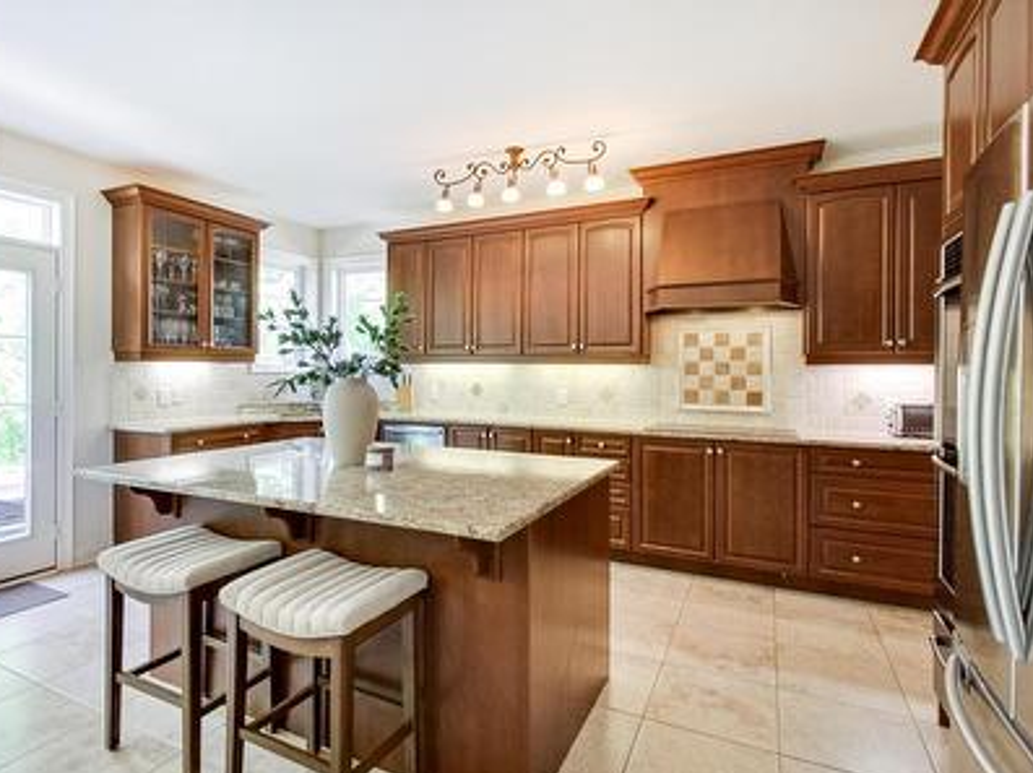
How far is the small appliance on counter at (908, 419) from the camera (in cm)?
355.1
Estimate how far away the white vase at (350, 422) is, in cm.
240.8
